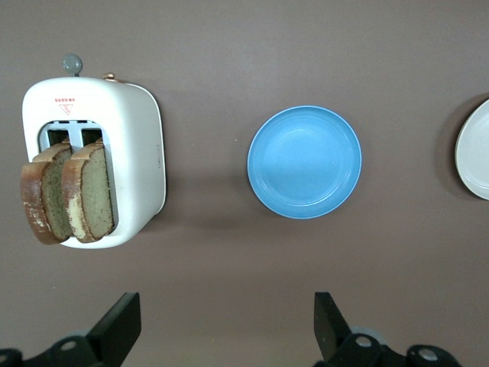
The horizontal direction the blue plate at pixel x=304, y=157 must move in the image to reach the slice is left.
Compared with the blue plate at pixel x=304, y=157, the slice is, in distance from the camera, closer.
